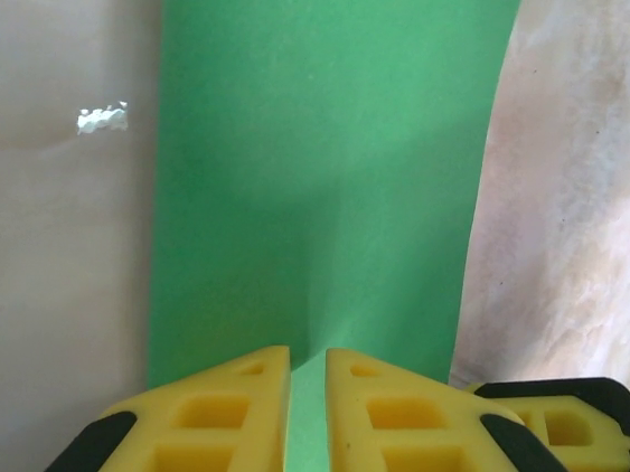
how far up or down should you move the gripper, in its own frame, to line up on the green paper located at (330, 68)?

Up: 2.3 inches

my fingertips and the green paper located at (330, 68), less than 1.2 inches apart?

No

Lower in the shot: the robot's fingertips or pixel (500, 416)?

Pixel (500, 416)

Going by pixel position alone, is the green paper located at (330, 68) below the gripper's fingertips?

No

